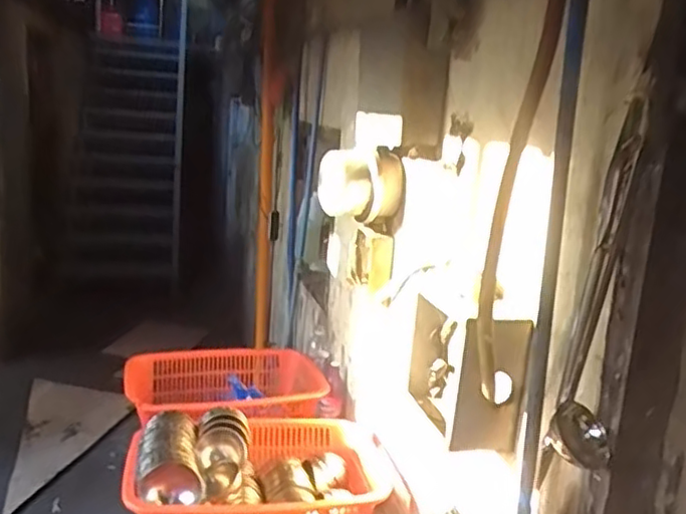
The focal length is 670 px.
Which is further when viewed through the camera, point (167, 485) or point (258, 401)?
point (258, 401)

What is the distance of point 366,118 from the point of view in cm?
145.0

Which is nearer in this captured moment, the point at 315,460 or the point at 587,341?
the point at 587,341

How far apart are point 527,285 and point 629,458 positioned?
307 millimetres

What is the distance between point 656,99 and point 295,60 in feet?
7.018

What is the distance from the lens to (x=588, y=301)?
800 millimetres

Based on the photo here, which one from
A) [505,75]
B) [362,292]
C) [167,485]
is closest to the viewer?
[505,75]

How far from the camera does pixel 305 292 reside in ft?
8.128

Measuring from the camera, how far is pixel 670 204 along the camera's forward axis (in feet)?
2.344

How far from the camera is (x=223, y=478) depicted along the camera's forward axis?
1.328 meters

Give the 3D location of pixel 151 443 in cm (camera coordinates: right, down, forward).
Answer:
(-37.8, 36.7, 132.7)

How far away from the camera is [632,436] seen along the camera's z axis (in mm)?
770

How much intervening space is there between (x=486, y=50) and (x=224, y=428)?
2.997 feet

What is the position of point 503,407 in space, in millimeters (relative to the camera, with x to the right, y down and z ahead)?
(227, 212, 953)

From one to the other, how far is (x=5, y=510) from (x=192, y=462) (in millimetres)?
1509

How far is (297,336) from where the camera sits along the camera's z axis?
2.537 m

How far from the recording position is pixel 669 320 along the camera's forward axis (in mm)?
750

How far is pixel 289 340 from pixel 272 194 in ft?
2.306

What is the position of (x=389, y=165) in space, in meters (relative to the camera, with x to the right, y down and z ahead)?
(0.098, -0.195, 1.431)

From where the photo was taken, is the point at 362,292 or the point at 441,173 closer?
the point at 441,173

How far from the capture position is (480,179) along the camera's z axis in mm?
1110

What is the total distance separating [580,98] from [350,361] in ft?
3.576

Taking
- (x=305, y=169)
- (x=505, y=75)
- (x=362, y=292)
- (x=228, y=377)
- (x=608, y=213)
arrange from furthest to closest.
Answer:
1. (x=305, y=169)
2. (x=228, y=377)
3. (x=362, y=292)
4. (x=505, y=75)
5. (x=608, y=213)
